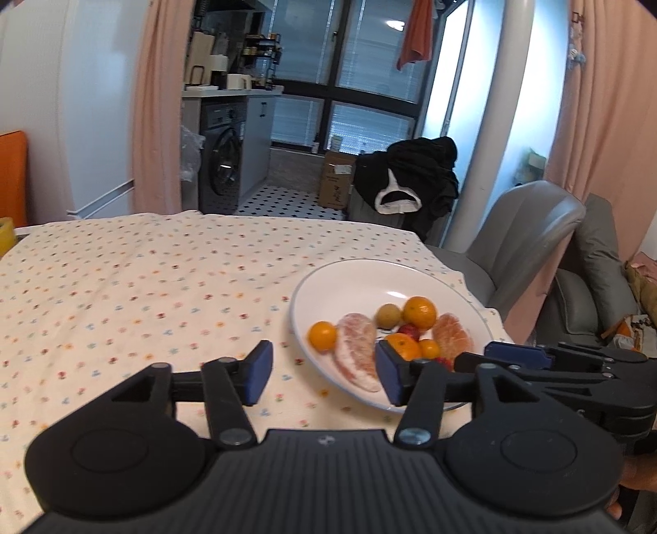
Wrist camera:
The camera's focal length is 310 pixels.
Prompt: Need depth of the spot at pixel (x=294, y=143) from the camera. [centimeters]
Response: I'd estimate 262.6 cm.

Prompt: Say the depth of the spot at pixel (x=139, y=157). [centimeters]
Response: It's about 93.9 cm away.

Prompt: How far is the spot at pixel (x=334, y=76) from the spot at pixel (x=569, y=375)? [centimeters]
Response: Around 276.7 cm.

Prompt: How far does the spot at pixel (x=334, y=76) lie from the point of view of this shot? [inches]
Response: Estimated at 88.3 in.

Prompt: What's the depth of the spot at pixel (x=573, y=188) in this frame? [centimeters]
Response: Approximately 82.1 cm.

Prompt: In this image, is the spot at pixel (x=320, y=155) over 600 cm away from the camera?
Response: No.

